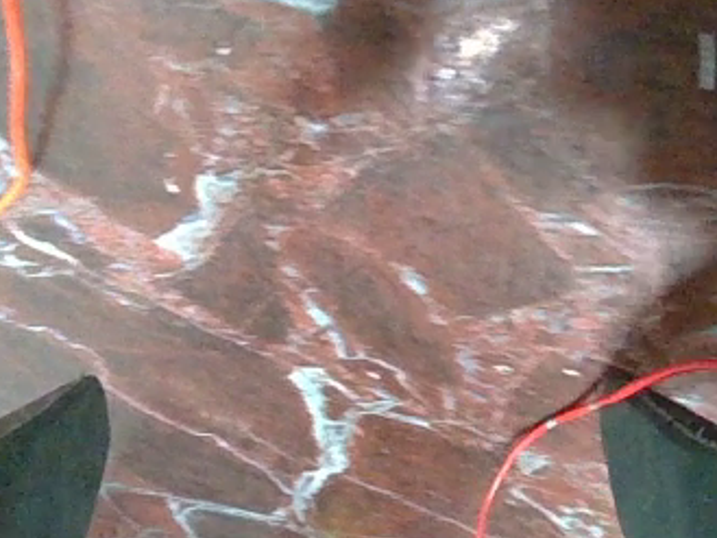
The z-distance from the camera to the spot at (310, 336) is 17.1 cm.
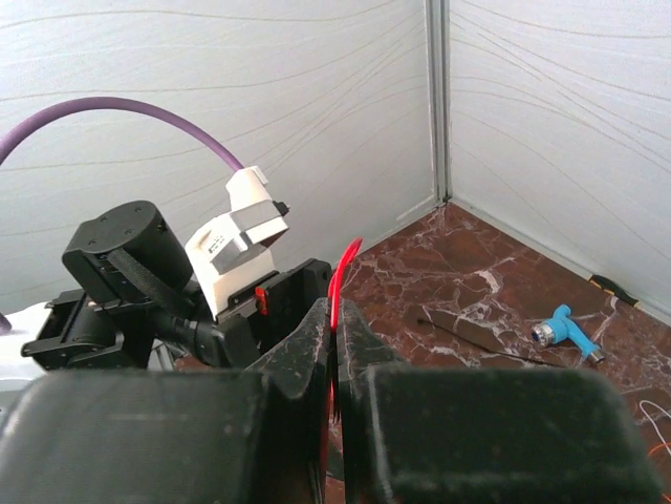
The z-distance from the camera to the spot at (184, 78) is 59.7 cm.
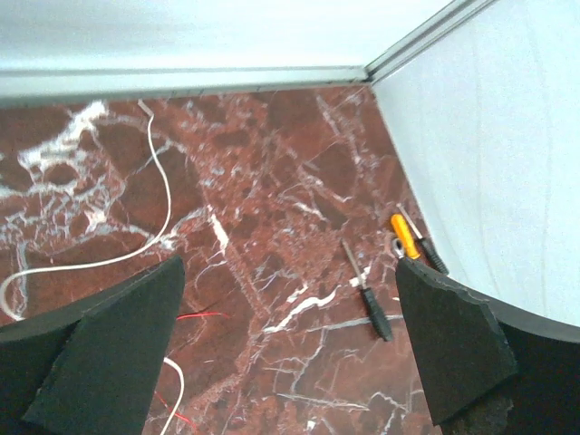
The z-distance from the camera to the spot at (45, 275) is 27.6 cm.
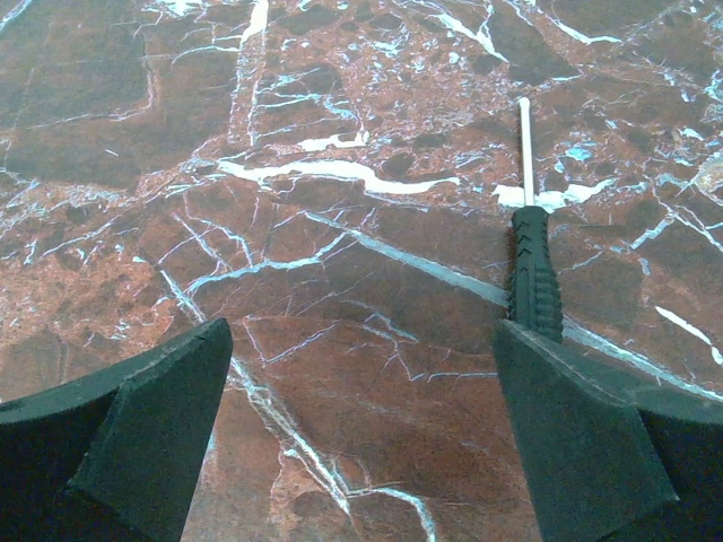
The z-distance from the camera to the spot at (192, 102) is 25.6 cm.
